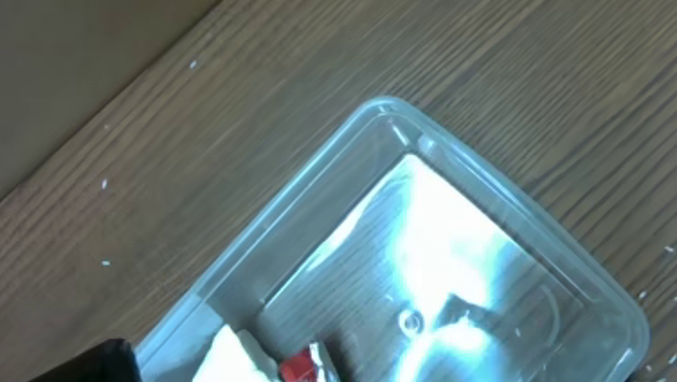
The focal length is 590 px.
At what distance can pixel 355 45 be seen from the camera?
412 millimetres

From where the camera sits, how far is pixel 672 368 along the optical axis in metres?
0.34

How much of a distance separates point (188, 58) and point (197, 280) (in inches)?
6.37

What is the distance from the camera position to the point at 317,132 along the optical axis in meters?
0.41

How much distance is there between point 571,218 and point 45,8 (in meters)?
0.34

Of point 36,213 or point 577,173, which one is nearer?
point 577,173

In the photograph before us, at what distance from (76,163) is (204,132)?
10.2cm

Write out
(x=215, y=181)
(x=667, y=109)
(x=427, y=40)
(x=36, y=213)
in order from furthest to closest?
1. (x=36, y=213)
2. (x=215, y=181)
3. (x=427, y=40)
4. (x=667, y=109)

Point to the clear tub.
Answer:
[440,289]

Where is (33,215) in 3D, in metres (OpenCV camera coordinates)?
(-0.223, 0.017, 0.465)

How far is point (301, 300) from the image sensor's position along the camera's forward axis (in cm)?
40.3

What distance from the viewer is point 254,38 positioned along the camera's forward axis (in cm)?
43.4

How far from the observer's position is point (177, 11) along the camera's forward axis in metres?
0.42

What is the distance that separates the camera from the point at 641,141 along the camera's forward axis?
35.3 centimetres

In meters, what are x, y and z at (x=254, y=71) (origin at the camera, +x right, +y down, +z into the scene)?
(-0.059, -0.087, 0.431)

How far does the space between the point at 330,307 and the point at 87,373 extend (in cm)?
31.4

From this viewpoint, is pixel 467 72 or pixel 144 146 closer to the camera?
pixel 467 72

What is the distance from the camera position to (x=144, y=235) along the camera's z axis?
439 mm
